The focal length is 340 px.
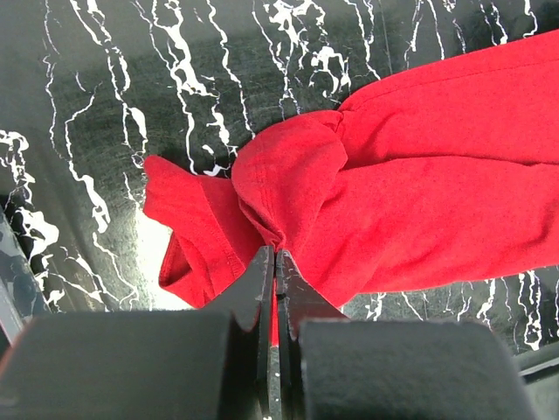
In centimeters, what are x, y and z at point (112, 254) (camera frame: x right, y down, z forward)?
(-15.5, 3.8, 31.2)

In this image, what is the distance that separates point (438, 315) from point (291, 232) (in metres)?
0.248

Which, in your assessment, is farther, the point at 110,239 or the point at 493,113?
the point at 493,113

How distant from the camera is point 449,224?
350mm

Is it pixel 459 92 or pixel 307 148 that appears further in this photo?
pixel 459 92

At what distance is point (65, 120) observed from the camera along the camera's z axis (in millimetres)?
289

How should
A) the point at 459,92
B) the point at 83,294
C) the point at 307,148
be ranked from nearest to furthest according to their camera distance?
the point at 307,148
the point at 83,294
the point at 459,92

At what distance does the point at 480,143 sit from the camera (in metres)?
0.351

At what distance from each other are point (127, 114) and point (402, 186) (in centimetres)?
26.3

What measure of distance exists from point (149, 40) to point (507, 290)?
46.5 cm

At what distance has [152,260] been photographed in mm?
319

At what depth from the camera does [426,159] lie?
1.100 ft

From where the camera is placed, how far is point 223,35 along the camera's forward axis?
11.88 inches

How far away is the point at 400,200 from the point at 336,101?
11.5 cm

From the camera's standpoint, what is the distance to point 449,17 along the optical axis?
33.7 cm

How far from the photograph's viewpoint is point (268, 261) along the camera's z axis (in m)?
0.124

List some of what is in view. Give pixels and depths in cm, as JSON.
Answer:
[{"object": "red t-shirt", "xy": [420, 193], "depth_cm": 33.8}]

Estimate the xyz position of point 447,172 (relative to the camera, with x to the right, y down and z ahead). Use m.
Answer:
(0.168, -0.041, 0.342)
